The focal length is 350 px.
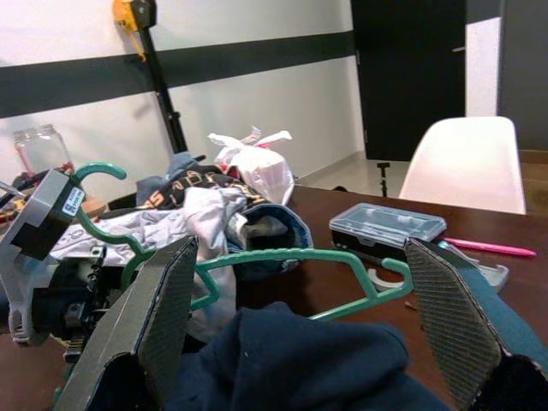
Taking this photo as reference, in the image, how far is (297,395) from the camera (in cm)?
17.8

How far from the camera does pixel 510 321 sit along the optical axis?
7.1 centimetres

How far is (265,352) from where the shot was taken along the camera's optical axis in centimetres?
18.4

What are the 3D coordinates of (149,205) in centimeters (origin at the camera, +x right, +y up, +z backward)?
(-17.7, -0.5, -49.7)

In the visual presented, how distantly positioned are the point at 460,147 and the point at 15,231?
1049mm

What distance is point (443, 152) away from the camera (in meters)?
1.015

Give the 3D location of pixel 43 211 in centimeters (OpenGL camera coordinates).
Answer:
(-14.4, -0.6, -21.7)

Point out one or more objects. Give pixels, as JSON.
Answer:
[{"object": "hanger bar", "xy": [300, 255]}]

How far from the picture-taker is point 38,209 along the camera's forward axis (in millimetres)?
216

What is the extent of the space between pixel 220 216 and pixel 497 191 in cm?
86.2

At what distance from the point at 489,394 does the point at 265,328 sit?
134mm

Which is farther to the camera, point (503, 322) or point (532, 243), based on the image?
point (532, 243)

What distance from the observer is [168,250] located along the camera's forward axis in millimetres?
97

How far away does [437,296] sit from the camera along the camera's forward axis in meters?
0.091

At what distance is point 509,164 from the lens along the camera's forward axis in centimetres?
90.6

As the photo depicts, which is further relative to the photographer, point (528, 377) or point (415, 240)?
point (415, 240)

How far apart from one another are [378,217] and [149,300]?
0.474m

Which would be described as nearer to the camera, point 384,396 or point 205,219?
point 384,396
